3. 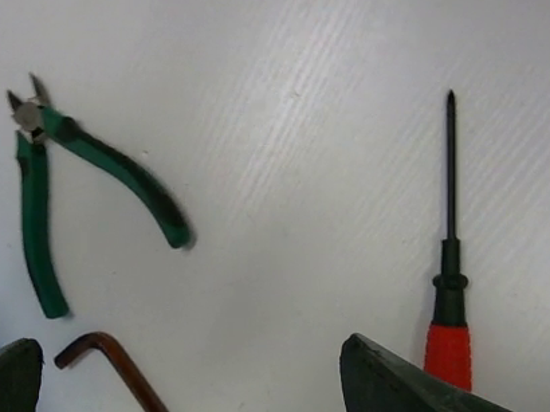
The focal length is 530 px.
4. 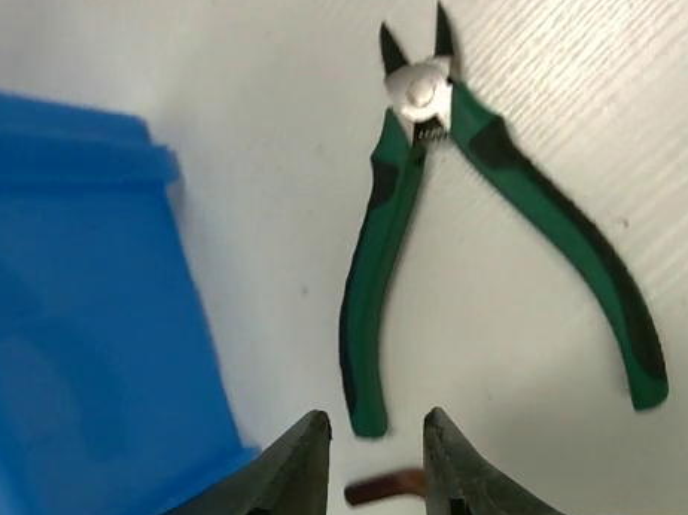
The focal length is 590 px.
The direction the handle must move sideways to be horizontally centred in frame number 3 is right.
